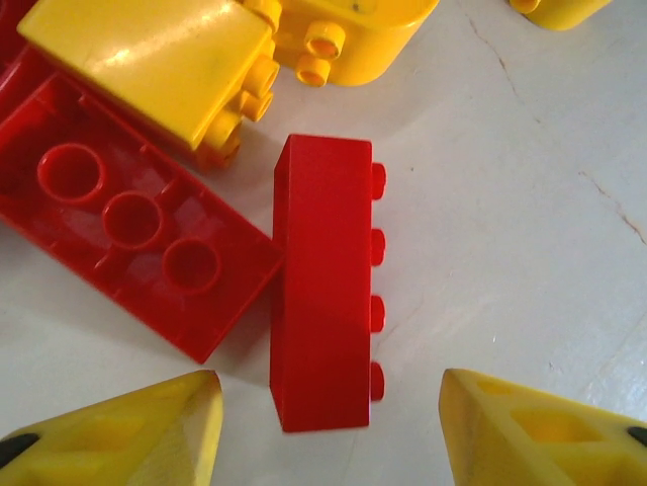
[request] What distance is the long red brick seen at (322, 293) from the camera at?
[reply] Maybe 8.5 cm.
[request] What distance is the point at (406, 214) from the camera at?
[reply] Maybe 12.4 cm.
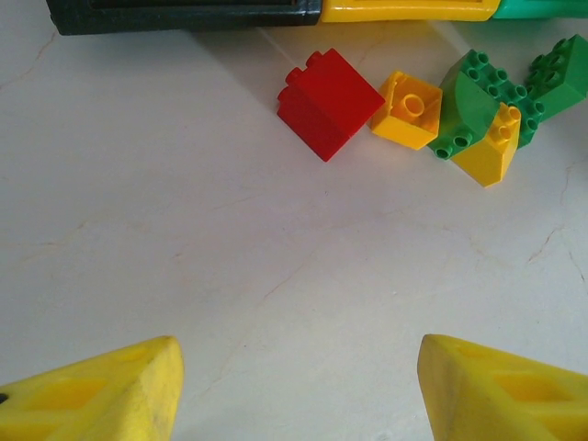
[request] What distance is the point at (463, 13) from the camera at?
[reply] Maybe 21.5 cm.
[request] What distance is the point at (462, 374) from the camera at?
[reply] Maybe 7.0 cm.
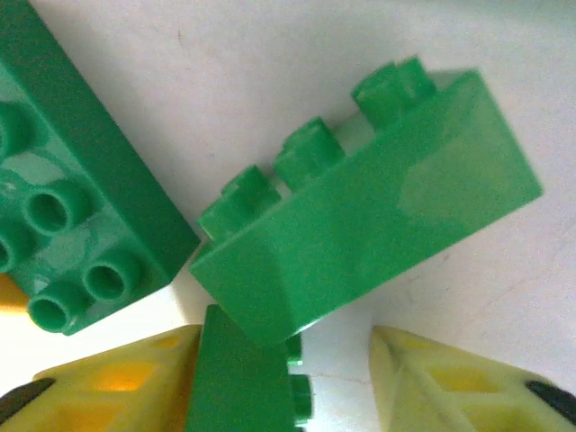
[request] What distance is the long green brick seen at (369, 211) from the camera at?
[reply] Maybe 4.8 cm.
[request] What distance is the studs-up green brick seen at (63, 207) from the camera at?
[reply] Maybe 6.4 cm.
